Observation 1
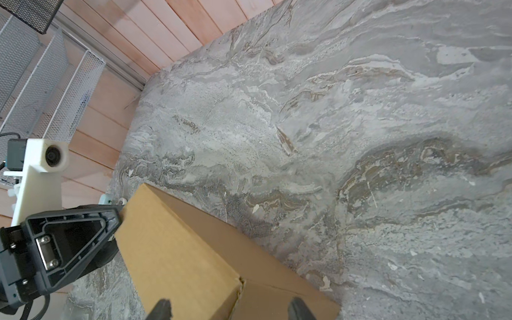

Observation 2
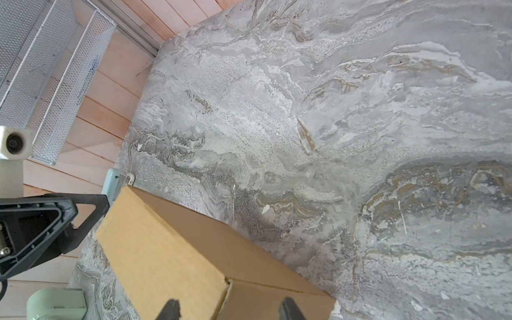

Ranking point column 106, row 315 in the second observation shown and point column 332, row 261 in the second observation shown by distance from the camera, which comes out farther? point column 106, row 315 in the second observation shown
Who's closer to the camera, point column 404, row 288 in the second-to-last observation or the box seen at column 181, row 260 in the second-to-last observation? box seen at column 181, row 260 in the second-to-last observation
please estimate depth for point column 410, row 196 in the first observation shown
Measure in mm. 242
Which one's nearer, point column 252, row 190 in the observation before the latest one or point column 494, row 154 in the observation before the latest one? point column 494, row 154 in the observation before the latest one
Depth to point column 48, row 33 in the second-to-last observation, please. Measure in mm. 564
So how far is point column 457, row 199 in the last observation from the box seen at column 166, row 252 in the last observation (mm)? 219
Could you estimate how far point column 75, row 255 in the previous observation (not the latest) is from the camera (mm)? 202
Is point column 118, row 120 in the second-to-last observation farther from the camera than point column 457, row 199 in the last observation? Yes
